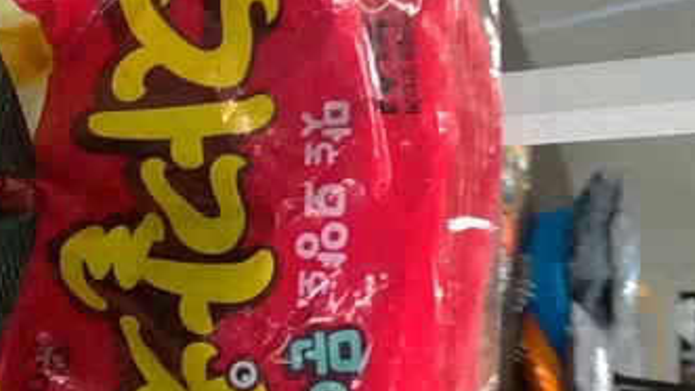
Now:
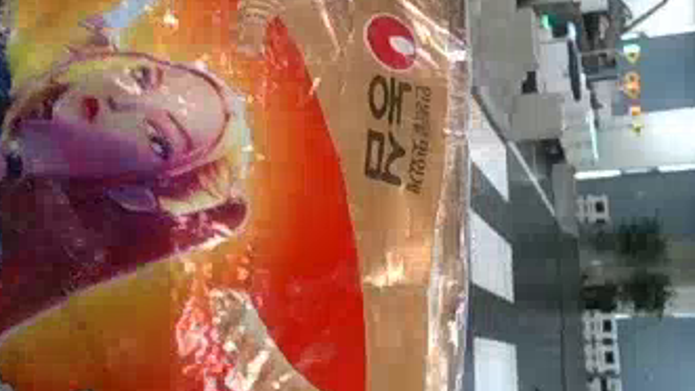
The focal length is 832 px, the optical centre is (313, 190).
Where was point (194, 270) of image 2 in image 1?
out of view
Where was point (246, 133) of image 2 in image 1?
out of view
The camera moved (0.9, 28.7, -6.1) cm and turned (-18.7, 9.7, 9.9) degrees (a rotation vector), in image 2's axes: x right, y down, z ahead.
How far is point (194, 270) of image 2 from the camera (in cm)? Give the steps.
Match in image 1: out of view, so can't triangulate
Depth ≈ 14.9 cm
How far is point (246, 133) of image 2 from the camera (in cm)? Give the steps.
Match in image 1: out of view, so can't triangulate
Depth ≈ 15.5 cm
